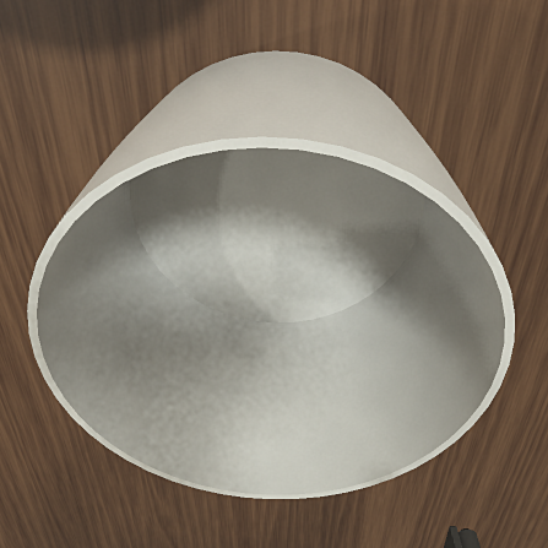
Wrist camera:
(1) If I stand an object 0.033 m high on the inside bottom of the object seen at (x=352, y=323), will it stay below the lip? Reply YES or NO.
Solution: YES
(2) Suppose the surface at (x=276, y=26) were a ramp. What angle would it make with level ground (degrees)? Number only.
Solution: 0
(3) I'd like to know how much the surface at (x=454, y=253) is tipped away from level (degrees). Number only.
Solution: 84
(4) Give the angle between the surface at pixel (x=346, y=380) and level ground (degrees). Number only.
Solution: 84
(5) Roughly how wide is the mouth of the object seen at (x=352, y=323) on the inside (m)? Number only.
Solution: 0.098
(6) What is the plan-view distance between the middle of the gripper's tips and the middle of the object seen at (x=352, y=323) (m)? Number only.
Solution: 0.017
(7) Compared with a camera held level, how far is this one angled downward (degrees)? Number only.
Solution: 54
